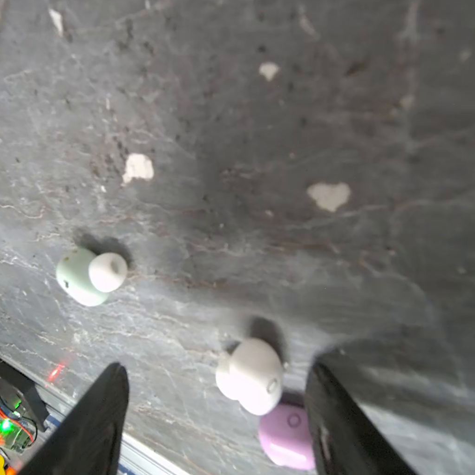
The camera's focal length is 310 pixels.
**Question:** Between the mint green earbud seen at (81, 276) and the image centre, which has the larger pixel x-coordinate, the object or the centre? Format: JSON
**Answer:** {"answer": "the centre"}

**Question:** Cutting the photo along a vertical line between the pink earbud seen at (286, 439) and the mint green earbud seen at (81, 276), which half, right or left, would the mint green earbud seen at (81, 276) end up in? Format: JSON
**Answer:** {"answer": "left"}

**Question:** Reading the picture as a north-up map, is the pink earbud seen at (286, 439) further north than the mint green earbud seen at (81, 276)? Format: JSON
**Answer:** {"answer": "no"}

